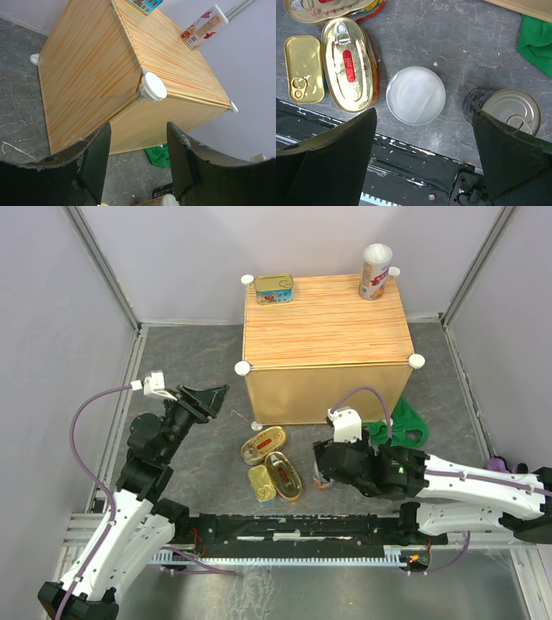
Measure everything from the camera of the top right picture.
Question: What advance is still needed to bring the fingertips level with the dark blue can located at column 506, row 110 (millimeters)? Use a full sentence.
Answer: The approach-axis offset between the TCP and the dark blue can located at column 506, row 110 is 42 millimeters.

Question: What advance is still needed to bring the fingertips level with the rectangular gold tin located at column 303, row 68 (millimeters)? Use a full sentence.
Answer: The approach-axis offset between the TCP and the rectangular gold tin located at column 303, row 68 is 122 millimeters.

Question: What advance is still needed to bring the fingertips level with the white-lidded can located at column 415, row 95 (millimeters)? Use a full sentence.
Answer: The approach-axis offset between the TCP and the white-lidded can located at column 415, row 95 is 44 millimeters.

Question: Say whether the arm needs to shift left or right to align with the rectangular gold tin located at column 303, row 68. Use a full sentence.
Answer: To grasp the rectangular gold tin located at column 303, row 68, the jaws have to slide left.

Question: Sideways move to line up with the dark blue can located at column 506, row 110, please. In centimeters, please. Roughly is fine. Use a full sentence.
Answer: The sideways correction needed to align the end effector with the dark blue can located at column 506, row 110 is 10 centimeters to the right.

